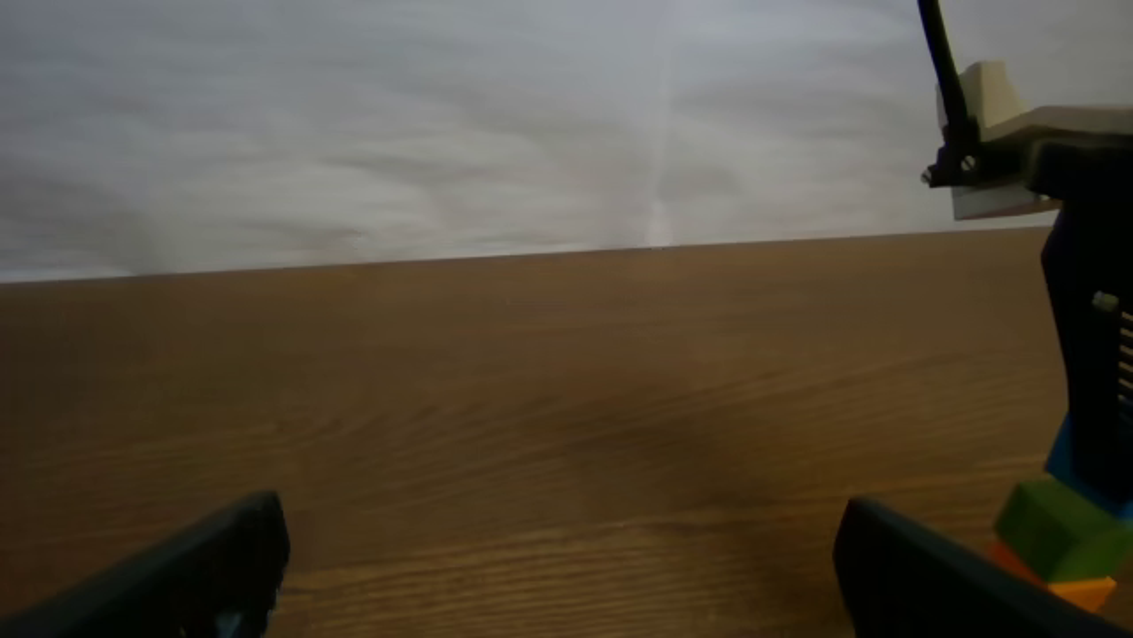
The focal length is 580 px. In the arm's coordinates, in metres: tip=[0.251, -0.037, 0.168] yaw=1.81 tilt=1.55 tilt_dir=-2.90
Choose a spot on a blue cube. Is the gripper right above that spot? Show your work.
Blue cube: pixel (1066, 451)
Going straight down, the gripper lands: below the image
Error right in the image: about 0.184 m
Error up in the image: about 0.106 m
Image right, in the arm's axes = (cos(yaw), sin(yaw)) = (cos(1.81), sin(1.81)) = (-0.237, 0.972)
Image up, in the arm's axes = (-sin(yaw), cos(yaw)) = (-0.972, -0.237)
Move = error right * image right + error up * image up = 0.184 * (-0.237, 0.972) + 0.106 * (-0.972, -0.237) = (-0.147, 0.154) m
Goal = tip + move = (0.251, -0.037) + (-0.147, 0.154) = (0.104, 0.117) m
Distance to move = sqrt((-0.147)^2 + 0.154^2) = 0.213 m
Lined up (within 0.02 m)? 0.213 >= 0.02, so no
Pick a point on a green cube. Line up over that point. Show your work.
Green cube: pixel (1057, 525)
Going straight down, the gripper lands: below the image
Error right in the image: about 0.185 m
Error up in the image: about 0.096 m
Image right, in the arm's axes = (cos(yaw), sin(yaw)) = (cos(1.81), sin(1.81)) = (-0.237, 0.972)
Image up, in the arm's axes = (-sin(yaw), cos(yaw)) = (-0.972, -0.237)
Move = error right * image right + error up * image up = 0.185 * (-0.237, 0.972) + 0.096 * (-0.972, -0.237) = (-0.137, 0.157) m
Goal = tip + move = (0.251, -0.037) + (-0.137, 0.157) = (0.114, 0.120) m
Distance to move = sqrt((-0.137)^2 + 0.157^2) = 0.208 m
Lined up before the move (within 0.02 m)? 0.208 >= 0.02, so no
